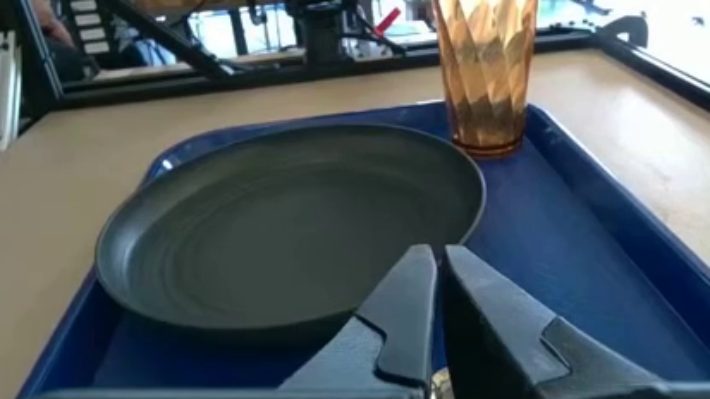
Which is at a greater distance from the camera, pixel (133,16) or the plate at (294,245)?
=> pixel (133,16)
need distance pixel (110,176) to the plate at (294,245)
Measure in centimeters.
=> 27.4 cm
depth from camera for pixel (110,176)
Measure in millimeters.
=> 573 mm
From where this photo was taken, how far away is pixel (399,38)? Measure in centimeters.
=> 87.1 cm
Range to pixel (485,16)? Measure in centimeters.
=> 43.7 cm
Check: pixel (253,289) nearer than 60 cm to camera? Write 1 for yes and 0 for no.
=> 1
